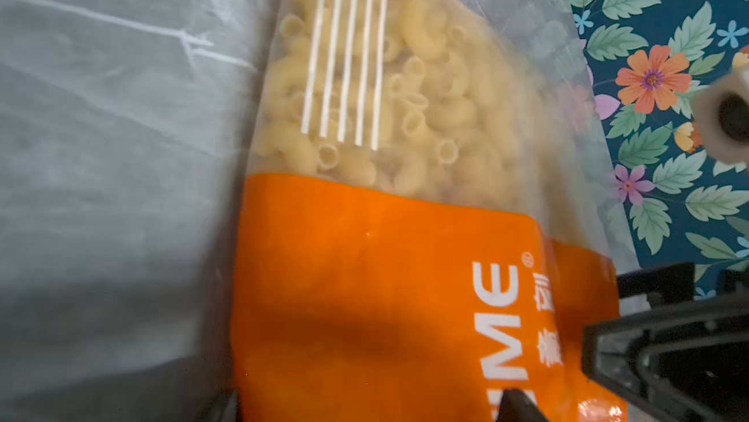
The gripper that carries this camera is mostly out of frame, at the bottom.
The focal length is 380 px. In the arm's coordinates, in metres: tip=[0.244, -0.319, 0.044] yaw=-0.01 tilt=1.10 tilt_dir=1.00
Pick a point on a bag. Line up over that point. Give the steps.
Bag: pixel (384, 310)
Where the gripper would land: (371, 415)
Offset right in the picture ≈ 0.005 m
Offset up in the picture ≈ 0.023 m
Picture right, in the arm's axes = (cos(yaw), sin(yaw)) = (cos(-0.01), sin(-0.01)) = (1.000, -0.010)
Picture up, in the arm's axes = (-sin(yaw), cos(yaw)) = (0.010, 1.000)
Move = offset right * picture right + offset up * picture up = 0.005 * (1.000, -0.010) + 0.023 * (0.010, 1.000) = (0.005, 0.023) m
Goal = tip + move = (0.244, -0.319) + (0.005, 0.023) = (0.249, -0.296) m
Distance to move = sqrt(0.005^2 + 0.023^2) = 0.024 m
Lined up to begin with (within 0.02 m)? 0.024 >= 0.02, so no
